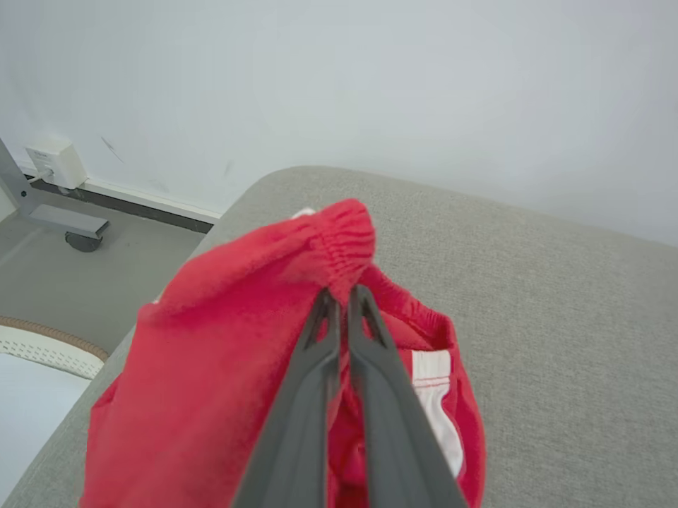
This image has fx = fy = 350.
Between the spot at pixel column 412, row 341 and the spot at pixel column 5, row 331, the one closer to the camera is the spot at pixel column 412, row 341.
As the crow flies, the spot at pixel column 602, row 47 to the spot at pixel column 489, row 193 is 21.7 cm.
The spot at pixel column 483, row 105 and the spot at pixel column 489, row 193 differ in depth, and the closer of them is the spot at pixel column 483, row 105.
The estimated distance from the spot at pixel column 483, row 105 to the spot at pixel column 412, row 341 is 38.4 cm.
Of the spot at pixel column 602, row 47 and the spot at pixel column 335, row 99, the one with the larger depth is the spot at pixel column 335, row 99.
